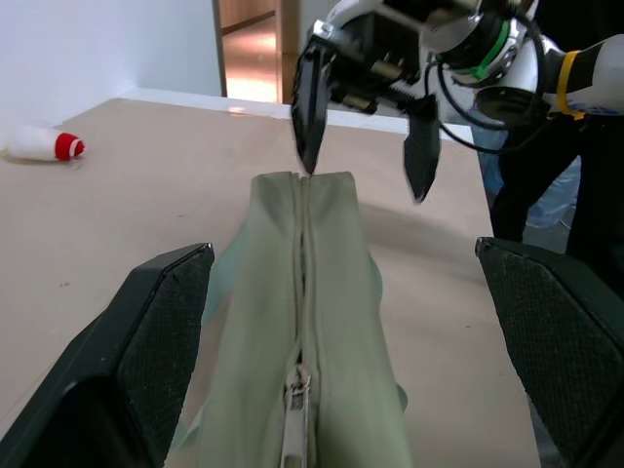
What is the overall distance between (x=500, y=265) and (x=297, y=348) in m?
0.10

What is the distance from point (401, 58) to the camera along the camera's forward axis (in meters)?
0.26

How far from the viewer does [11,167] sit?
0.57 metres

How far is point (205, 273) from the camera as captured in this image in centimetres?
9.4

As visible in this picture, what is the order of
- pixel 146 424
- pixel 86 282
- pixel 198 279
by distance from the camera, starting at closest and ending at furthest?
pixel 146 424
pixel 198 279
pixel 86 282

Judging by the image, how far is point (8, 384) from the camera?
29.4cm

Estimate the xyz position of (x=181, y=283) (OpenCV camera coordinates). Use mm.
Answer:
(-28, 11, 82)

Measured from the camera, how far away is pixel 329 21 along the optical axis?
27.1cm

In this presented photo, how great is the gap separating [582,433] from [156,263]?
85 mm

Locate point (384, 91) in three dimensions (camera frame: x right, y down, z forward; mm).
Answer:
(52, -107, 291)

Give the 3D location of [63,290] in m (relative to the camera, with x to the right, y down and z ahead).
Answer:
(-0.245, 0.057, 0.372)

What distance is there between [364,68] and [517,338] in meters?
0.23

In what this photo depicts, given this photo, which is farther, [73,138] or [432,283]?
[73,138]

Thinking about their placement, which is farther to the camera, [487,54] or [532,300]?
[487,54]

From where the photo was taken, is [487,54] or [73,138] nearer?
[487,54]

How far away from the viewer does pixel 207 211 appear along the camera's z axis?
492 mm

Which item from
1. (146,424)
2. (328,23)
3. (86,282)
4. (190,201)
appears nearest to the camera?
(146,424)

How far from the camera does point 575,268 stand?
73mm

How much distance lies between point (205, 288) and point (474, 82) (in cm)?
32.9

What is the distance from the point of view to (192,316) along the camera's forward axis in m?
0.08

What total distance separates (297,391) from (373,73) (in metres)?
0.21

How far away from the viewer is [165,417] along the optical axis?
6.9 centimetres
